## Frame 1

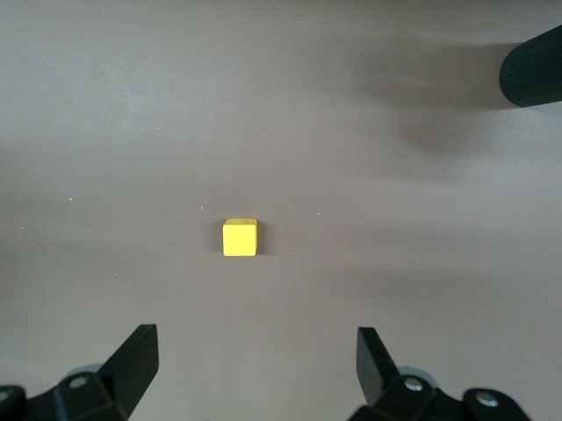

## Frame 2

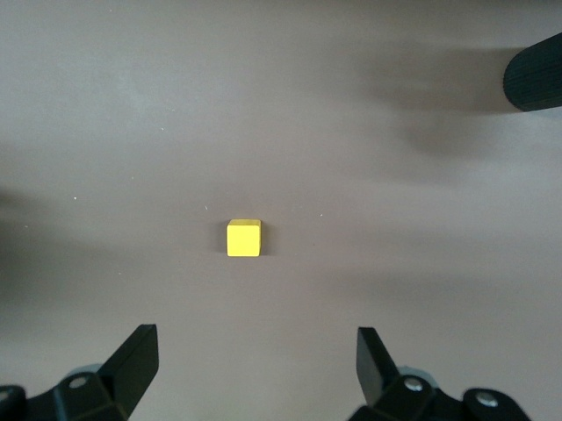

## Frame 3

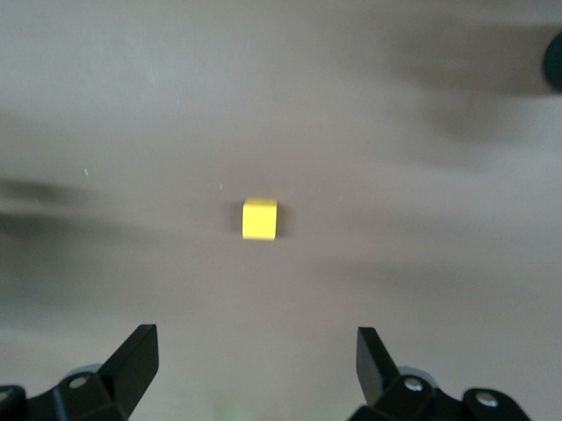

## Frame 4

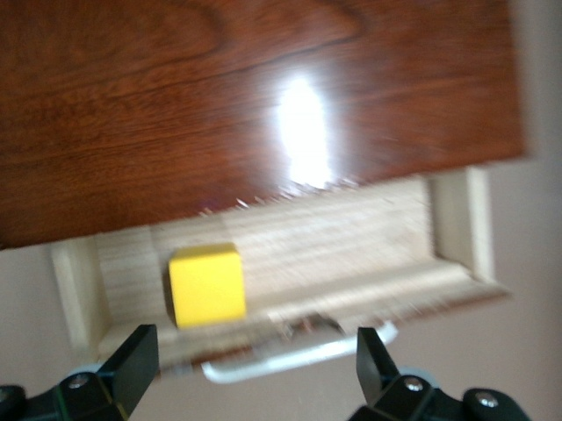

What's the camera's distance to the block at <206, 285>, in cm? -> 24.6
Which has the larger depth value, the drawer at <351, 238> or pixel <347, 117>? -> drawer at <351, 238>
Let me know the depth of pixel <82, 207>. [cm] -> 18.7
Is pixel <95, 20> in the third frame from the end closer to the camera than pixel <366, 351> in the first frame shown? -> no
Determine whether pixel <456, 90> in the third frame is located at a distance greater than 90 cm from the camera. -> no
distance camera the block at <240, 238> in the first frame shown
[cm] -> 52.0
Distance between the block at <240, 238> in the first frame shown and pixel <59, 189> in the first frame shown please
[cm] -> 32.0
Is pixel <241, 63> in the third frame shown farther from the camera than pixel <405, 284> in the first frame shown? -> no
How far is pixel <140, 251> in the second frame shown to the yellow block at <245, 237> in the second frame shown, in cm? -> 20.0
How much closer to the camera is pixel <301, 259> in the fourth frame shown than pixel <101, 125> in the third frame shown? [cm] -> 22.9
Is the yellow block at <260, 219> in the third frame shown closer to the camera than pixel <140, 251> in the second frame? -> yes
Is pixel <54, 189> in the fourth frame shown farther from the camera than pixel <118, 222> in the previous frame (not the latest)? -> no
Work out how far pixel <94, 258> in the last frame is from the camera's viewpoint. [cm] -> 26.1
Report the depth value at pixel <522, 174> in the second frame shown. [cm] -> 54.6
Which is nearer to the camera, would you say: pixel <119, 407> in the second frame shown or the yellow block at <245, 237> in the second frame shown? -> pixel <119, 407> in the second frame shown
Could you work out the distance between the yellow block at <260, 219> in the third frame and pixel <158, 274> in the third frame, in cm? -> 22.3
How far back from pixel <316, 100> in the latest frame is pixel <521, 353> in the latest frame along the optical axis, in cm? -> 29.6
